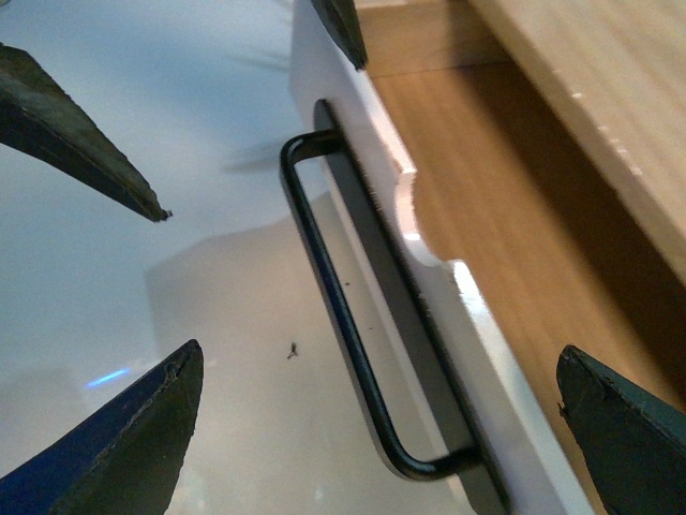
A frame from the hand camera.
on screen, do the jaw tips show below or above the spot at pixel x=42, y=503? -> Above.
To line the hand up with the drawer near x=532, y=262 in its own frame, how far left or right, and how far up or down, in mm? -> Right 101 millimeters, down 53 millimeters.
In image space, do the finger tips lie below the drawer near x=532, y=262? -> Yes.
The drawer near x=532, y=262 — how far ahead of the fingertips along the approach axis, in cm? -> 13.7 centimeters.
